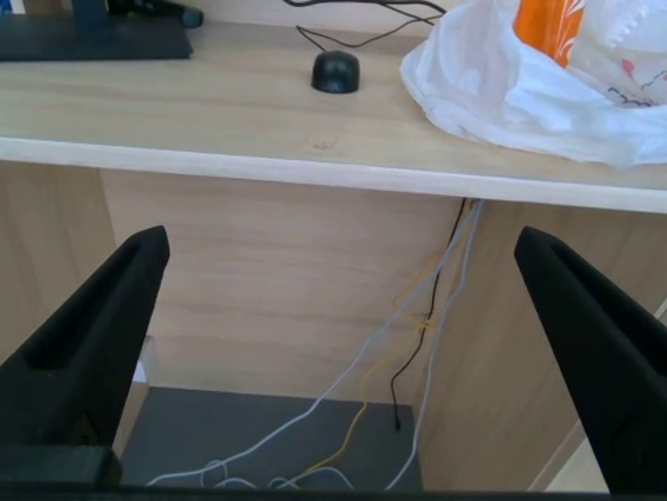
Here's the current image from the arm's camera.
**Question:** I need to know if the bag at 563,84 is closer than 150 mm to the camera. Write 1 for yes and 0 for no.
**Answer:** 0

